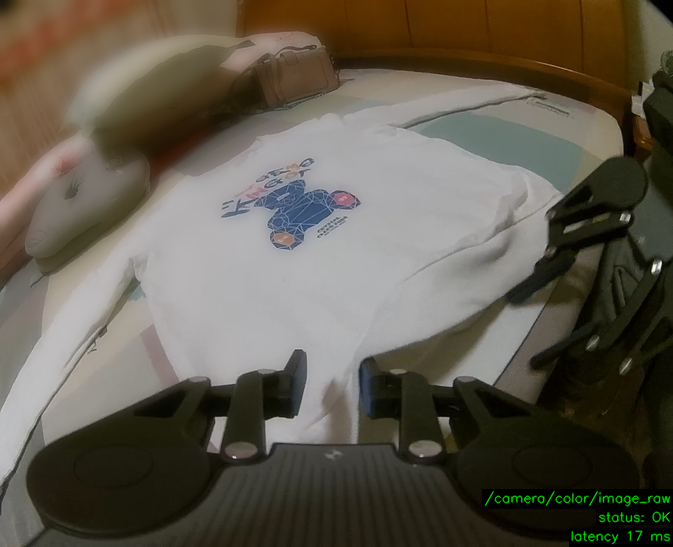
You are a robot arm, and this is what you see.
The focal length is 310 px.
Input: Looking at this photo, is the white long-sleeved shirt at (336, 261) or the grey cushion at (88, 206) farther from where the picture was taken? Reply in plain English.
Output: I think the grey cushion.
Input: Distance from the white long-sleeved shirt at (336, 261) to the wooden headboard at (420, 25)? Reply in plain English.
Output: roughly 33.6 inches
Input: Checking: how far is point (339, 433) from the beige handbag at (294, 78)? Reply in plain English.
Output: Roughly 31.4 inches in a straight line.
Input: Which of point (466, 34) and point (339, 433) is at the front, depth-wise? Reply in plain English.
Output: Point (339, 433) is closer.
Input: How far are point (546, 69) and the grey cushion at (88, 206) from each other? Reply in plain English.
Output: It's about 39.3 inches.
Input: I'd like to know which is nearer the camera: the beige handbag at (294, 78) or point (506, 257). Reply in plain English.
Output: point (506, 257)
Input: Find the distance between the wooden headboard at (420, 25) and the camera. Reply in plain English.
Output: Around 25.5 inches.
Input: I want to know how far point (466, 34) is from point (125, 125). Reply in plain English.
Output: That's roughly 35.0 inches.
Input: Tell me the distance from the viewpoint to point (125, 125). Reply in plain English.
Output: About 21.8 inches.
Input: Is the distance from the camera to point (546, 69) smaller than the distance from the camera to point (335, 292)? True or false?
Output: False
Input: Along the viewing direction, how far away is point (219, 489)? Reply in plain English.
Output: About 1.7 inches from the camera.
